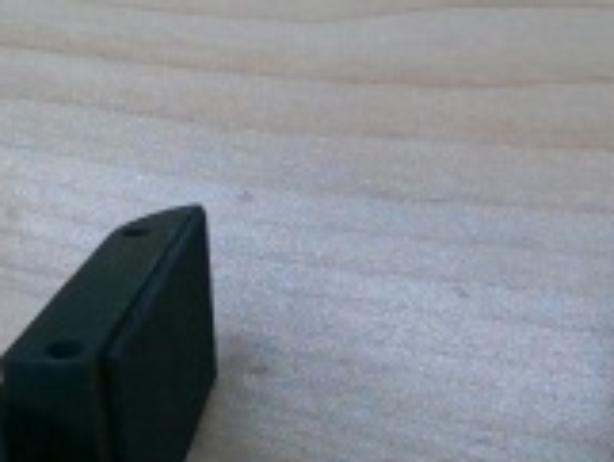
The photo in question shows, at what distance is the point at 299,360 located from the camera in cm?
10.9

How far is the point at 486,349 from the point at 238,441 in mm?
34

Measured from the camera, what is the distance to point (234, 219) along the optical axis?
0.396 feet

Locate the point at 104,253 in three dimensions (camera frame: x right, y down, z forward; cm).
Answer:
(-2.0, 0.2, 8.6)

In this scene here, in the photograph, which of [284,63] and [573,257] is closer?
[573,257]

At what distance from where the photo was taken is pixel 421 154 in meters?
0.125

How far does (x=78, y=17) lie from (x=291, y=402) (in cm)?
7.6

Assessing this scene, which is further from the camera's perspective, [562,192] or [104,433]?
[562,192]

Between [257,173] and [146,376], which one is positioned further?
[257,173]

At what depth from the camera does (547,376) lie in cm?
10.6

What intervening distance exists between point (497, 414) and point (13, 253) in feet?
0.230

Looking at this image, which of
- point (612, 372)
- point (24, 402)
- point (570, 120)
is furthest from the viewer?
point (570, 120)

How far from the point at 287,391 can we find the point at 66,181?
0.154ft

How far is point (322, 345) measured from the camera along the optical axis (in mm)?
110

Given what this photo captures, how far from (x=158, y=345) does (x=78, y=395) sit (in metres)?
0.012

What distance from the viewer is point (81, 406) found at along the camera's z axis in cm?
6.7

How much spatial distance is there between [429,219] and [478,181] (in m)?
0.010

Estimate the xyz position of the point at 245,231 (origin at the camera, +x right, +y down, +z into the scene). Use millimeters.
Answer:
(-8, 0, 120)

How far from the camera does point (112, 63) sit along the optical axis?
13.6 centimetres

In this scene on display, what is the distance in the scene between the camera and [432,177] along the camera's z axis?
0.402ft

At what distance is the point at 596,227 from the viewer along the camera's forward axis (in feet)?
0.382

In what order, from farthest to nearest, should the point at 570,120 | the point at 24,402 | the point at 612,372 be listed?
the point at 570,120 → the point at 612,372 → the point at 24,402

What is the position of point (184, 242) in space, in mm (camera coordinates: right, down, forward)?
(-13, 1, 89)
